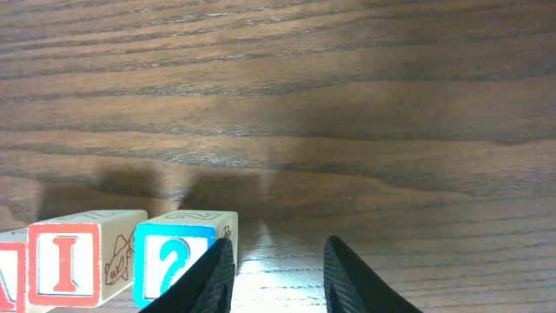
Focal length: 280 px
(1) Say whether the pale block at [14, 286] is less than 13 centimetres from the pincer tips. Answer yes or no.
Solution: Yes.
